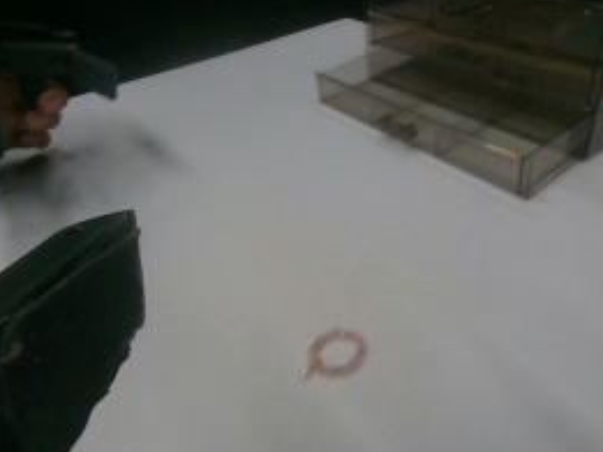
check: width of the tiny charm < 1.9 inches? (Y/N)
Y.

